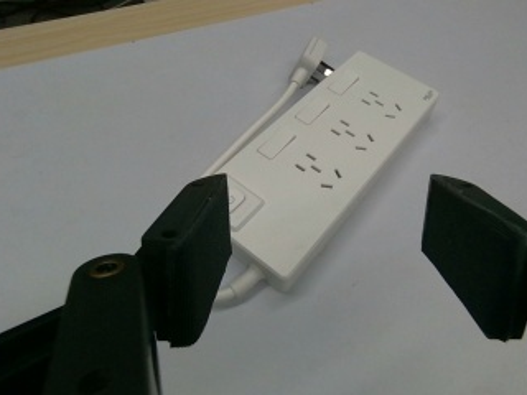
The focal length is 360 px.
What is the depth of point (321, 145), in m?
0.262
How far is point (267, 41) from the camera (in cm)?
36.2
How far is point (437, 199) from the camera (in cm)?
10.1
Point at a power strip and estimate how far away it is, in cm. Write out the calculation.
Pixel: (303, 171)
Endpoints: (273, 123), (361, 194)
Size in pixels = √((361 − 273)² + (194 − 123)²) = 113 px
Actual size ≈ 8.5 cm
Depth = focal length × actual size / size in pixels = 360 × 8.5 / 113 = 27.1 cm
